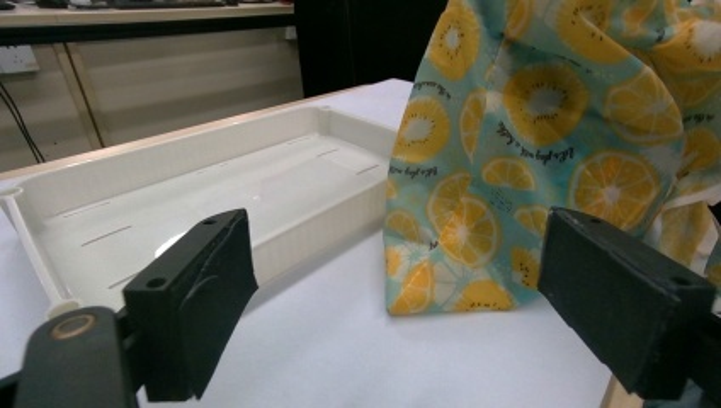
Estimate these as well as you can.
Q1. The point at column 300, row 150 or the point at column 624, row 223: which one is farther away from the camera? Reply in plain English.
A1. The point at column 300, row 150 is deeper.

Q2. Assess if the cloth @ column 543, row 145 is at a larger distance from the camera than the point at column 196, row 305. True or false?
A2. true

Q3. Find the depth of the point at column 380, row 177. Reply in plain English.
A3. Close to 37.5 cm.

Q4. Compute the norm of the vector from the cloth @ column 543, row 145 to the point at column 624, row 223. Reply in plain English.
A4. They're about 6.1 cm apart.

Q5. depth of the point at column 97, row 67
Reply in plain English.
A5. 129.4 cm from the camera.

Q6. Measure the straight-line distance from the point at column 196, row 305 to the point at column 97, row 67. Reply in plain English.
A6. Somewhere around 160.1 cm.

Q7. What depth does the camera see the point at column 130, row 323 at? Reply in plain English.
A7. Estimated at 6.4 cm.

